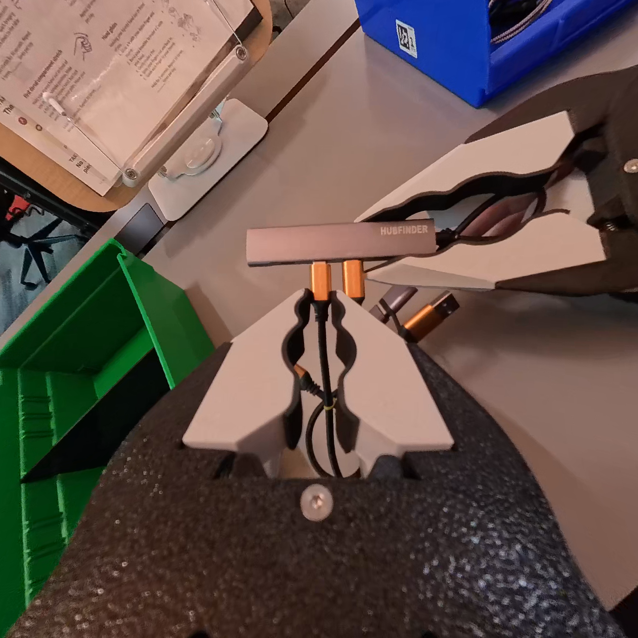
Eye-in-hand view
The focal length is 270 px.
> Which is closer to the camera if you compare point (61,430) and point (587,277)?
Point (587,277).
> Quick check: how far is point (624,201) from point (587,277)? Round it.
3 centimeters.
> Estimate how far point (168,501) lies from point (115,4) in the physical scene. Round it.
45 centimeters.
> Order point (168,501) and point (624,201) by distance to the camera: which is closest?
Point (168,501).
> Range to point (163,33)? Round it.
29 centimeters.
